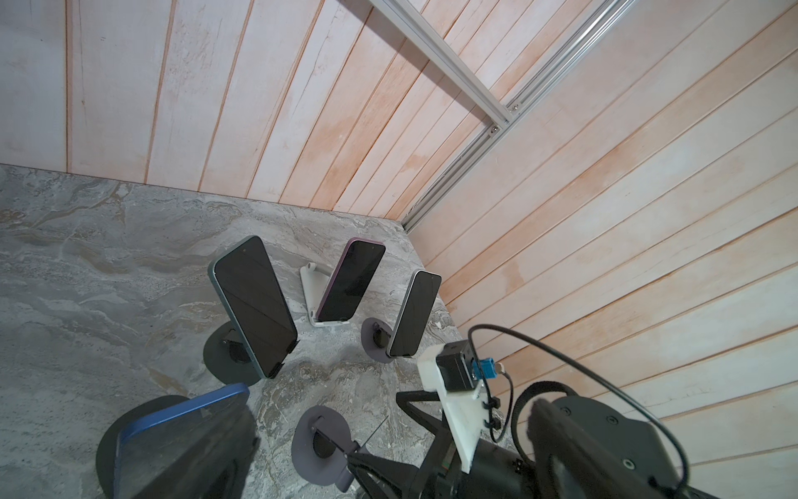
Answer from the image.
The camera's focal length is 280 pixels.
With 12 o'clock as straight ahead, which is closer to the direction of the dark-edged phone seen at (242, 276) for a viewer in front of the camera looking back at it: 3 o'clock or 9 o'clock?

3 o'clock

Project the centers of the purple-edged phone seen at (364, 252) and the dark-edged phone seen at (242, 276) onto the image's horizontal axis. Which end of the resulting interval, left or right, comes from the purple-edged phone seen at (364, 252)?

right

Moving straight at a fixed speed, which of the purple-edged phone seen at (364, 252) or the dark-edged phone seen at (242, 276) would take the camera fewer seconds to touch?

the dark-edged phone

